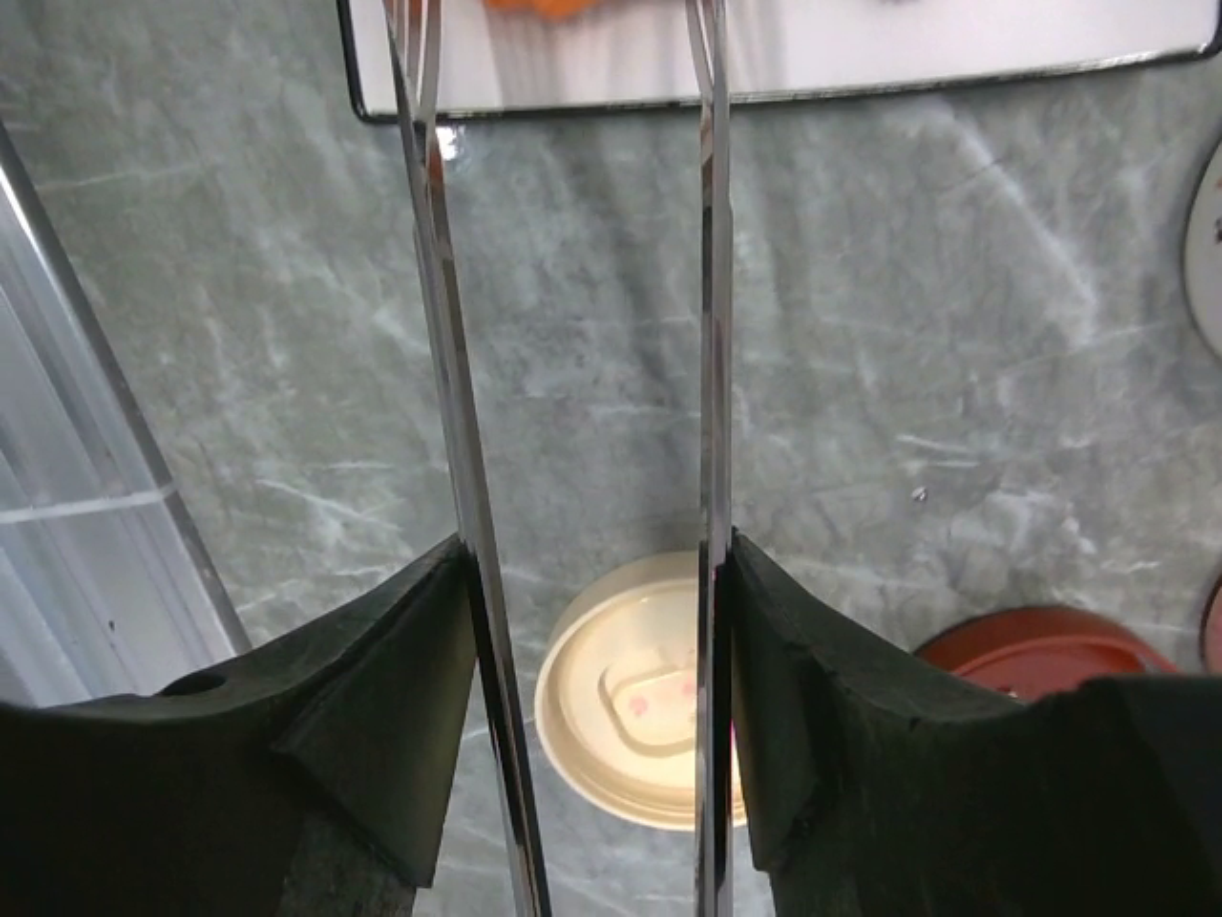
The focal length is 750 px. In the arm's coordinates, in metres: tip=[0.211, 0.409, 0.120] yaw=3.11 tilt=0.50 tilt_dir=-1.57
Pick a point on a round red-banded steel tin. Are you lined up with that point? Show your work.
Round red-banded steel tin: pixel (1028, 654)
Where the gripper would land: (618, 394)
Gap right in the picture ≈ 0.146 m
Gap up in the picture ≈ -0.092 m
Picture right, in the arm's axes = (cos(yaw), sin(yaw)) = (cos(3.11), sin(3.11)) = (-1.000, 0.032)
Picture up, in the arm's axes = (-sin(yaw), cos(yaw)) = (-0.032, -1.000)
Move = gap right × picture right + gap up × picture up = 0.146 × (-1.000, 0.032) + (-0.092) × (-0.032, -1.000) = (-0.143, 0.097) m
Goal = tip + move = (0.211, 0.409) + (-0.143, 0.097) = (0.068, 0.506) m
Distance to move = √((-0.143)² + 0.097²) = 0.173 m
Lined up (within 0.02 m)? 0.173 ≥ 0.02, so no
